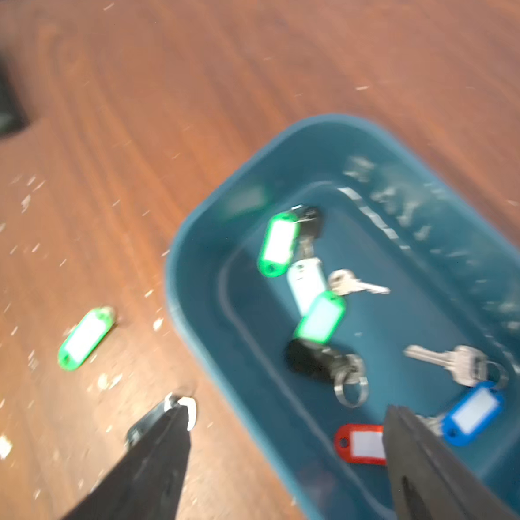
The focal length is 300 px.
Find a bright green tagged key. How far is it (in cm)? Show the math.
Position in the image: (282, 228)
Endpoints: (270, 277), (288, 212)
Apparent size = sqrt((288 - 270)**2 + (277 - 212)**2) = 67 px
Physical size ~ 5.0 cm
Depth = focal length * physical size / apparent size = 300 * 5.0 / 67 = 22.4 cm
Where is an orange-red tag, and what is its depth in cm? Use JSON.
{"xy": [359, 447], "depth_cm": 20.0}
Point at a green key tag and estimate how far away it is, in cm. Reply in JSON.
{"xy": [94, 325], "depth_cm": 23.4}
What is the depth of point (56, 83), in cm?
29.9
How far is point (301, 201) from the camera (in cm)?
24.4
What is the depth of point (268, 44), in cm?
29.5
